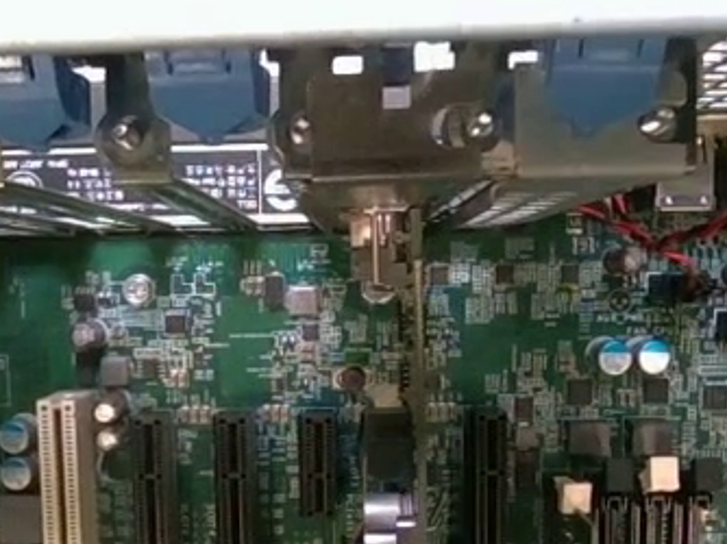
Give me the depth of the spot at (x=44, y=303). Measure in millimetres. It's roughly 208 mm from the lens.
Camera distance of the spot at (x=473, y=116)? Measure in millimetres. Maybe 101 mm.
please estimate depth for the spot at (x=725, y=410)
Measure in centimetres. That's 21.2 cm.
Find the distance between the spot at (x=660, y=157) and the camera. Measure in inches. About 4.0 in.
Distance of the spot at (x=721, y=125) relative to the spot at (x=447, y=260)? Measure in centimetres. Around 6.6 cm.
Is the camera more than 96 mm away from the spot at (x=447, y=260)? yes
